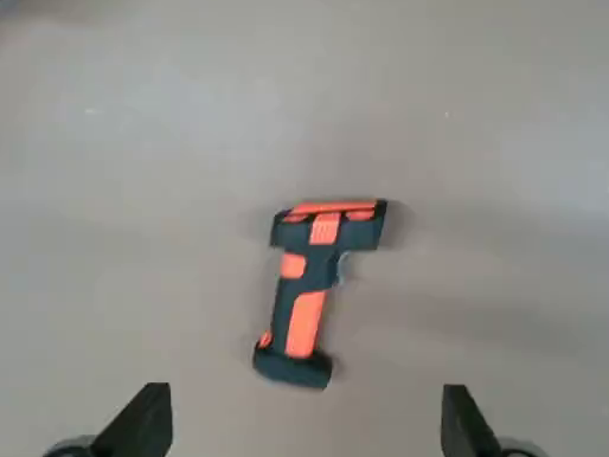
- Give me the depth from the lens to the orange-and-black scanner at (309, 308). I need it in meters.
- Approximately 0.436 meters.
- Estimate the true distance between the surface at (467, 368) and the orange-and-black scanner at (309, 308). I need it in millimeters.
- Approximately 176 millimeters.
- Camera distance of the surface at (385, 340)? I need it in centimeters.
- Approximately 46.3 centimeters.
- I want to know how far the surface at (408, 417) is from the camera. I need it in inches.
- Approximately 18.5 inches.
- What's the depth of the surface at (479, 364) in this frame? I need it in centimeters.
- Approximately 45.3 centimeters.
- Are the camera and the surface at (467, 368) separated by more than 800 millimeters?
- Nope.
